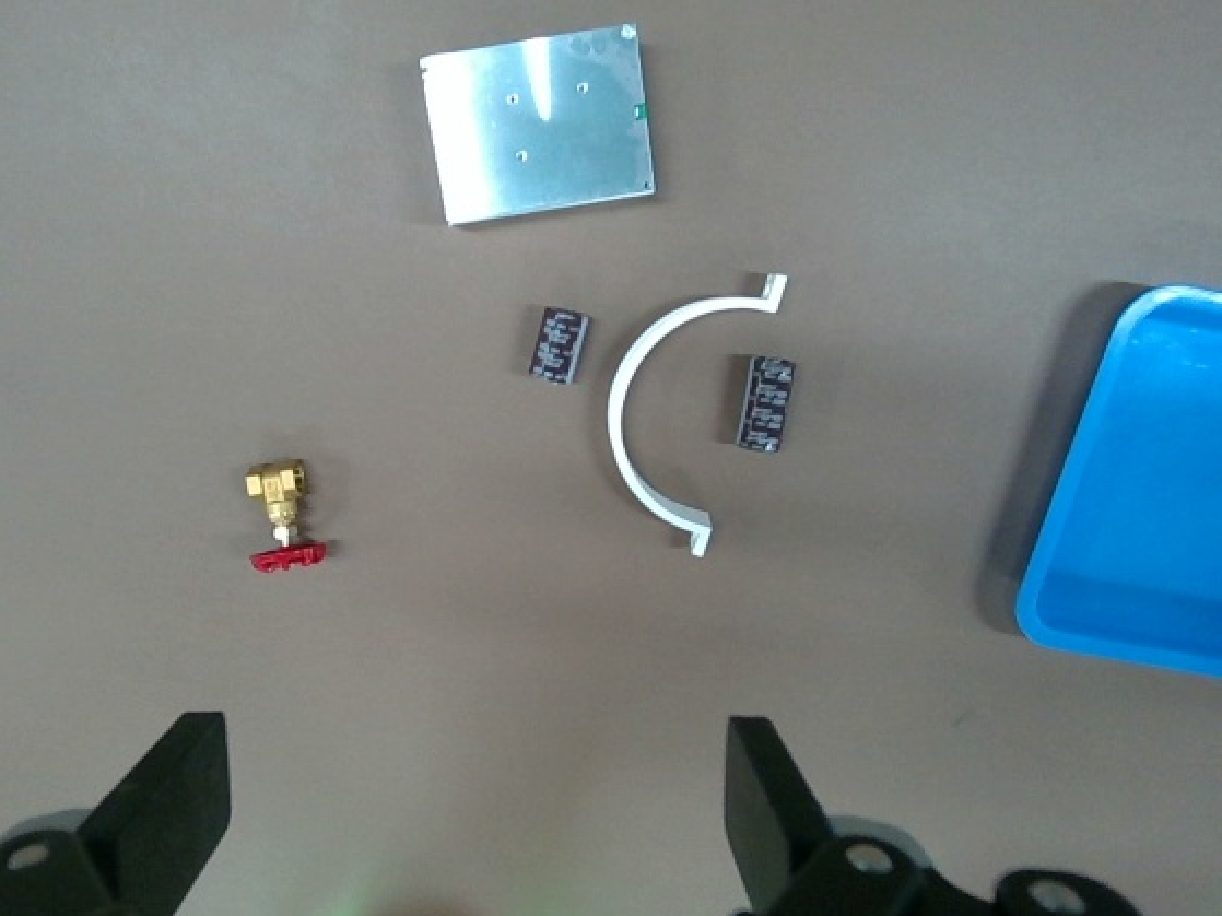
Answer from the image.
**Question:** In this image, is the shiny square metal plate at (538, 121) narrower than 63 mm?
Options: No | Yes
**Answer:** No

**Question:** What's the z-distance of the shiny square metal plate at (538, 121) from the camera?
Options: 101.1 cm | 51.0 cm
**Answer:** 51.0 cm

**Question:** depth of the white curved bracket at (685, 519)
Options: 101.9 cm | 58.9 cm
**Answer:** 58.9 cm

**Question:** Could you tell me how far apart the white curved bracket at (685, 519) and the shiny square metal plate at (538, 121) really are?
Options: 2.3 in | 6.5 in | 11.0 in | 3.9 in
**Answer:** 11.0 in

